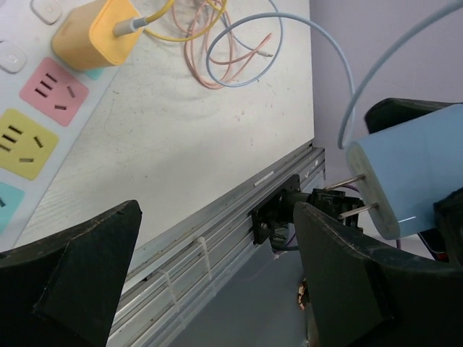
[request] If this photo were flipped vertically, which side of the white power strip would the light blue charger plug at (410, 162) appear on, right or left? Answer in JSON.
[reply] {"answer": "right"}
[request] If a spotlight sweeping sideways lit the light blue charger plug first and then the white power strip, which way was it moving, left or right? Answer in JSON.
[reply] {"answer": "left"}
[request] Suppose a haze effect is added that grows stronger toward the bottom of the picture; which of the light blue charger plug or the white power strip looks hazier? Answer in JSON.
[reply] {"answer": "the light blue charger plug"}
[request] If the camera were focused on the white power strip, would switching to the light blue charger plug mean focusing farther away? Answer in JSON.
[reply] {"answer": "no"}
